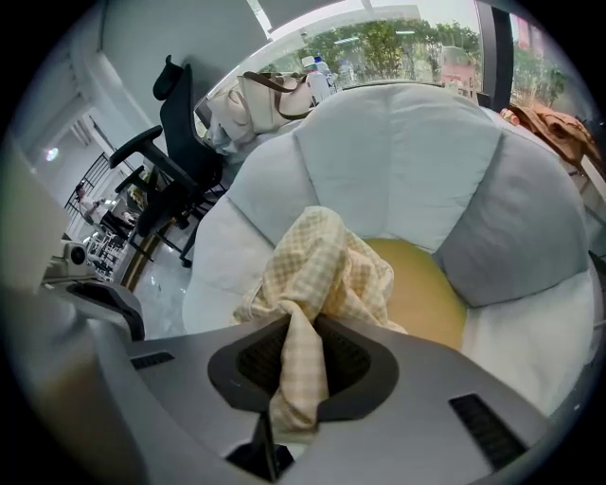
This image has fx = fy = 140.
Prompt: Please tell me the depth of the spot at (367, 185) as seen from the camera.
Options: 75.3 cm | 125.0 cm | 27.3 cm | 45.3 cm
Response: 27.3 cm

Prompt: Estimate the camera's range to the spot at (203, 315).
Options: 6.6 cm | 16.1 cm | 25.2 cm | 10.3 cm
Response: 25.2 cm

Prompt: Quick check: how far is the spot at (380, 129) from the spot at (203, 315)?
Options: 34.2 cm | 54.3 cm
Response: 54.3 cm

